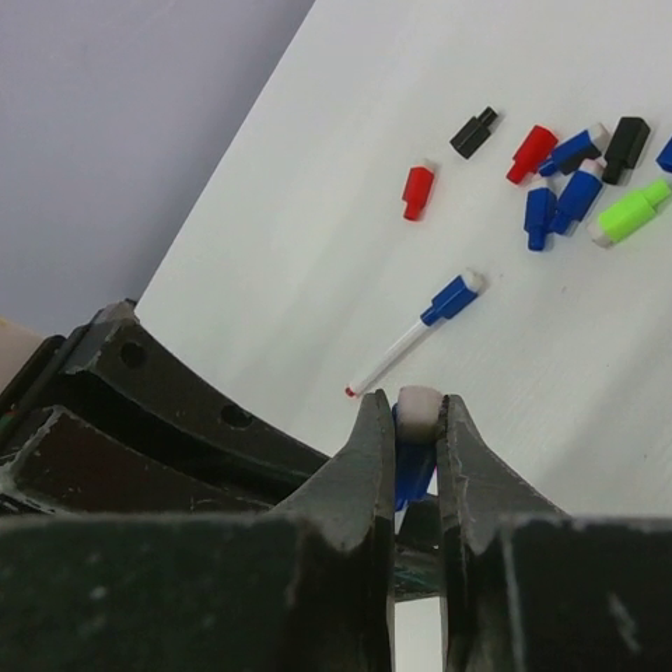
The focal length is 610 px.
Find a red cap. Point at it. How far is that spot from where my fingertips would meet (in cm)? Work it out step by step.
Where the fingertips would meet: pixel (421, 406), depth ≈ 15.0 cm
Red cap: pixel (541, 140), depth ≈ 33.6 cm
Forward = object depth − fingertip depth = 33.6 − 15.0 = 18.6 cm
Right of the fingertips ≈ 6.5 cm
Down from the fingertips ≈ -12.7 cm
Straight-line distance = √(forward² + right² + down²) = √(18.6² + 6.5² + (-12.7)²) = 23.4 cm
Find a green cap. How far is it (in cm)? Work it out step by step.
Position in the image: (630, 210)
Opposite edges: (594, 241), (667, 185)
Size in the image = √((667 − 594)² + (241 − 185)²) = 92 px
True size ≈ 4.1 cm
Depth = focal length × true size / size in the image = 610 × 4.1 / 92 = 27.2 cm
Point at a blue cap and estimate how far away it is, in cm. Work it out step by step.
Position in the image: (458, 294)
Opposite edges: (423, 323), (479, 276)
Size in the image = √((479 − 423)² + (323 − 276)²) = 73 px
True size ≈ 4.2 cm
Depth = focal length × true size / size in the image = 610 × 4.2 / 73 = 35.1 cm
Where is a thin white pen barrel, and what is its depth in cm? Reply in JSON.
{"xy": [403, 343], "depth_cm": 36.3}
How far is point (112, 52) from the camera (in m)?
0.586
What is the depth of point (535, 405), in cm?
29.6
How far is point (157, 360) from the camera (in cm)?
16.6
